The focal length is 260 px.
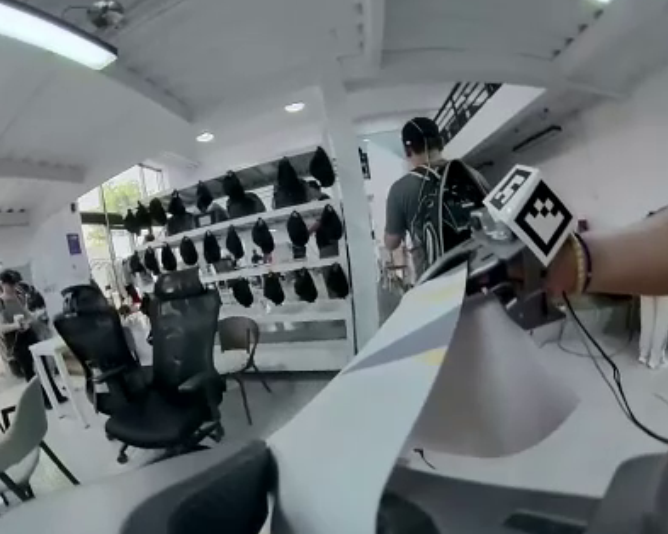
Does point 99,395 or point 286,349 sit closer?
point 99,395

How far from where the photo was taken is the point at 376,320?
2429mm

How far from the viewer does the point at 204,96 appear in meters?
2.228

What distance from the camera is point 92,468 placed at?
0.814 m

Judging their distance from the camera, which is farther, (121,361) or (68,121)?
(68,121)

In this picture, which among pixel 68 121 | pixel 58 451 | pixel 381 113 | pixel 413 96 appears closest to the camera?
pixel 58 451

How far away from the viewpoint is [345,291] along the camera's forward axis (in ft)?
6.263

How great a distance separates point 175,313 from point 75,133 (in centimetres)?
252.0

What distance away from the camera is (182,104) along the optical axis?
2216mm

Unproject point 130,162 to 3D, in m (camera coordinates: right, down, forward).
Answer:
(-2.416, -1.447, 2.529)

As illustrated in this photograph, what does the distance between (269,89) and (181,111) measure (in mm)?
905

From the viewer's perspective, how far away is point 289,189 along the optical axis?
1929mm

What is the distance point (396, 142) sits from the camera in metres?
9.211

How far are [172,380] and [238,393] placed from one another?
83.3 cm

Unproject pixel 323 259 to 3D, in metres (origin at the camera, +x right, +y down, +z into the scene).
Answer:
(-0.074, -0.059, 1.958)

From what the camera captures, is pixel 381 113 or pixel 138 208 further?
pixel 381 113

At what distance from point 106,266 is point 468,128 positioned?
25.190 feet

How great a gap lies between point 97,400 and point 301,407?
54.73 inches

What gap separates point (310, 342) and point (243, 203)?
149.5cm

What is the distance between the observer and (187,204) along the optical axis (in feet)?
6.878

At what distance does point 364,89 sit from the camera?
241.5cm

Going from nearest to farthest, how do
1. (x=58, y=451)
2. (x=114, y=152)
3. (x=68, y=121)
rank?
(x=58, y=451)
(x=68, y=121)
(x=114, y=152)

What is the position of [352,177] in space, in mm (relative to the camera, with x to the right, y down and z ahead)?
(180, -792, 2334)
